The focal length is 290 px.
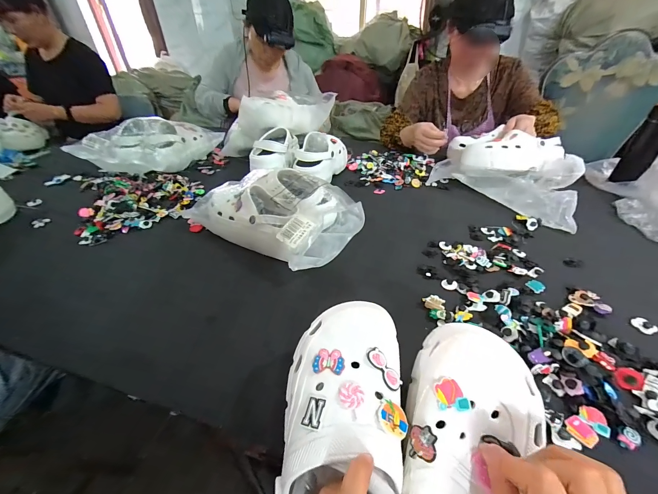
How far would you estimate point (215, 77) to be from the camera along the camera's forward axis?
1.19 meters

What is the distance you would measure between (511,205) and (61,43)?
1.83m

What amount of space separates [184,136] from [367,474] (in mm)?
938

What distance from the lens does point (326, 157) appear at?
29.43 inches

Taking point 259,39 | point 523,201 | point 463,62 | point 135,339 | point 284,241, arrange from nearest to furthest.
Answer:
point 284,241 < point 523,201 < point 135,339 < point 463,62 < point 259,39

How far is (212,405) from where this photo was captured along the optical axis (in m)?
1.07

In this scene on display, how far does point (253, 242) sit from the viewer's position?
532 millimetres

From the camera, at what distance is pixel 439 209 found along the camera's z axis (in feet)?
2.25

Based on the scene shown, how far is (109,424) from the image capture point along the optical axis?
0.84 metres

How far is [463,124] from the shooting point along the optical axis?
1.04 m

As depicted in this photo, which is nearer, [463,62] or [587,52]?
[463,62]

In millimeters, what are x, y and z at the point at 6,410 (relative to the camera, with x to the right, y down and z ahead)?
(-627, 317, 555)

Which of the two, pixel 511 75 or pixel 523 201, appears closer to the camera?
pixel 523 201

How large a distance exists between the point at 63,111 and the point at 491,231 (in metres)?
1.70

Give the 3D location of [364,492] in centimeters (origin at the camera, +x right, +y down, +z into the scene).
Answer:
(2.3, 15.9, 18.5)

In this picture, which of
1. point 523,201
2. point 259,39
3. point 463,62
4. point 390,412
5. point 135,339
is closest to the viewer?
point 390,412

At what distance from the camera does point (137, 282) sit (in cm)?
73.4

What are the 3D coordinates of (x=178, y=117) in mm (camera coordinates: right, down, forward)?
(-1144, -982, 2173)

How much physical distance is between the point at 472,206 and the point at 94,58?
1.80m

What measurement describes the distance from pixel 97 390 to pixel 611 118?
203.6cm

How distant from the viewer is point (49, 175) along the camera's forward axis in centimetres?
77.8

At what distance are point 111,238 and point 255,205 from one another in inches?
13.43

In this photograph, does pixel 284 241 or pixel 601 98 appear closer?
pixel 284 241
